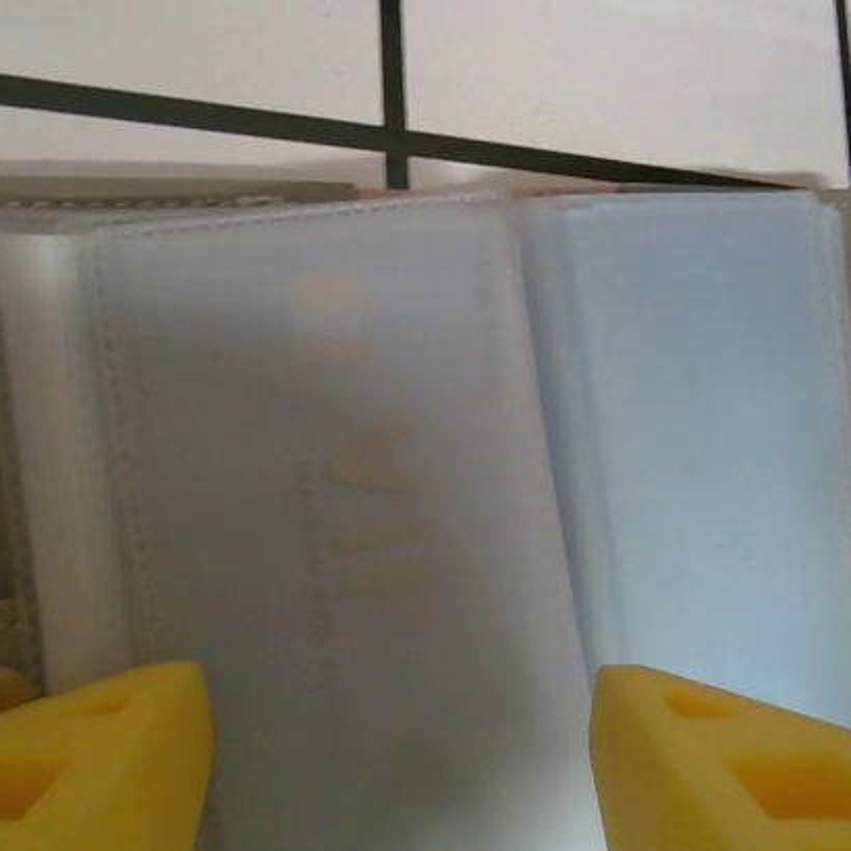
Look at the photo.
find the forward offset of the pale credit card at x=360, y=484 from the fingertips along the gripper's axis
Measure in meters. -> 0.018 m
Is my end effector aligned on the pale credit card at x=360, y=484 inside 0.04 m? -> Yes
